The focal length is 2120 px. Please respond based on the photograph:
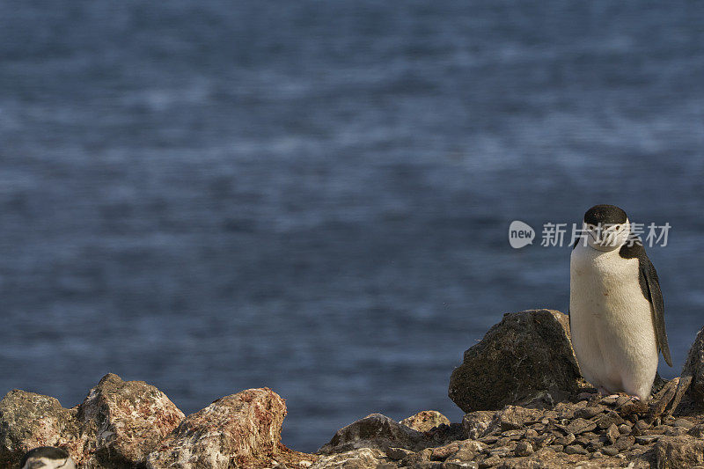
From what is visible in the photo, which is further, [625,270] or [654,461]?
[625,270]

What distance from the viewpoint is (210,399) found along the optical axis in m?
54.3

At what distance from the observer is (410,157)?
7869 cm

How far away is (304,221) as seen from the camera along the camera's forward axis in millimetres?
72687

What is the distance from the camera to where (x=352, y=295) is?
63.4m

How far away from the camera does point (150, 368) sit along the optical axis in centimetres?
5712

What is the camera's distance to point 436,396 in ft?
181

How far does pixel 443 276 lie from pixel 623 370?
2109 inches

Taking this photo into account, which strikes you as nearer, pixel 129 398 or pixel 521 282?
pixel 129 398

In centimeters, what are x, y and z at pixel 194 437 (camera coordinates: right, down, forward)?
(-92, 118, 1229)

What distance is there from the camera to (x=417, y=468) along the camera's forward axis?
448 inches

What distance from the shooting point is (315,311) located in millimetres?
63250

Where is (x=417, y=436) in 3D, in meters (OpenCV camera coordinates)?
(0.42, 1.29, 13.58)

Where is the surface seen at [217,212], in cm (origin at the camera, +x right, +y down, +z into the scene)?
(-474, -78, 7475)

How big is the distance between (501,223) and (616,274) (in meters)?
56.6

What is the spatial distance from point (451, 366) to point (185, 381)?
7153 millimetres

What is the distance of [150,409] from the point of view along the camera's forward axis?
43.7 feet

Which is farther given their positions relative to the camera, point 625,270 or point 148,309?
point 148,309

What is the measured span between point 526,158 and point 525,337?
206ft

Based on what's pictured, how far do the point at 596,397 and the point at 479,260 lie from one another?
56.5m

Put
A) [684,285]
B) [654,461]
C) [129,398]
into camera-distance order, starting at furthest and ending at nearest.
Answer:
[684,285]
[129,398]
[654,461]

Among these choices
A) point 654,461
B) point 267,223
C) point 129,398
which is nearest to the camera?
point 654,461

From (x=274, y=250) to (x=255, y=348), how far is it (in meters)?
10.6
